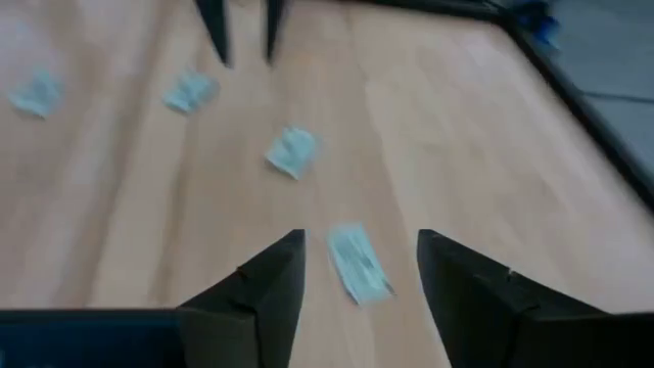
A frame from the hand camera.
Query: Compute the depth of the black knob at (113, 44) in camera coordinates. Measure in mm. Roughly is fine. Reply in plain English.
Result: I can't see the black knob here.
